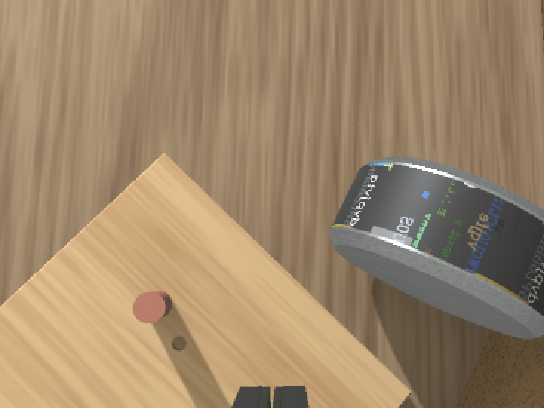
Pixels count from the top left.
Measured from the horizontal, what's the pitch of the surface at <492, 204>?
7°
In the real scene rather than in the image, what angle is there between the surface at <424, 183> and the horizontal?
37°
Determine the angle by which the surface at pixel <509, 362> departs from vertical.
0°
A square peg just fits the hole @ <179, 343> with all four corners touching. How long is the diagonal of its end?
0.6 cm
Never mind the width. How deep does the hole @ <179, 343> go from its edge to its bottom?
0.6 cm
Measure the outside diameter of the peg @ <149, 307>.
1.1 cm
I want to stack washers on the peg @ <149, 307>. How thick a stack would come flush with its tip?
2.4 cm
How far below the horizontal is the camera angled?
82°
